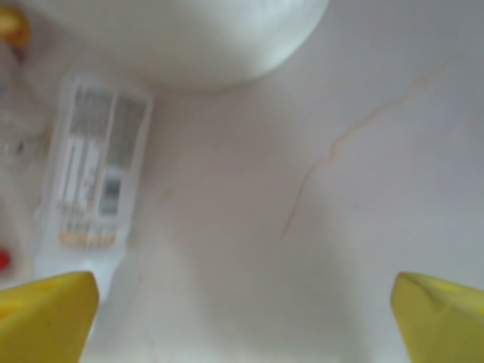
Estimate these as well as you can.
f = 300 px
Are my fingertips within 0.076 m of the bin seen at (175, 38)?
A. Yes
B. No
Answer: B.
